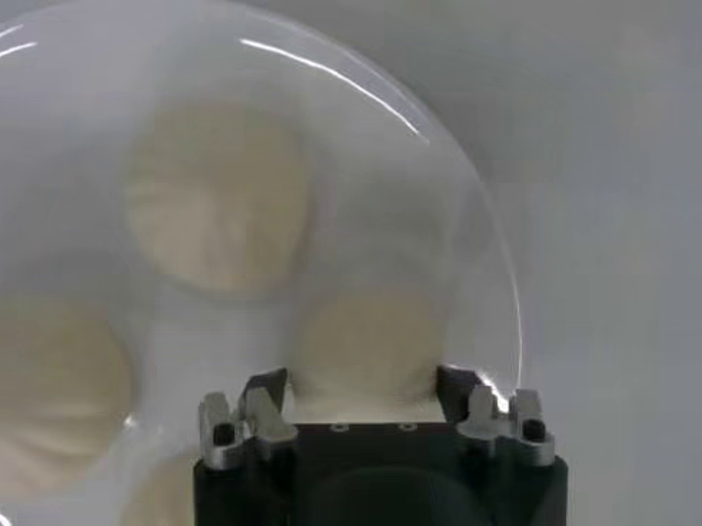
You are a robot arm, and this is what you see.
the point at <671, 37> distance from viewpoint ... 11 in
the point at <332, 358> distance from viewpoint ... 9 in
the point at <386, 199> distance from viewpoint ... 9 in
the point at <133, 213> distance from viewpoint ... 8 in
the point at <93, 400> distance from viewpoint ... 7 in
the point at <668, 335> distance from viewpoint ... 11 in
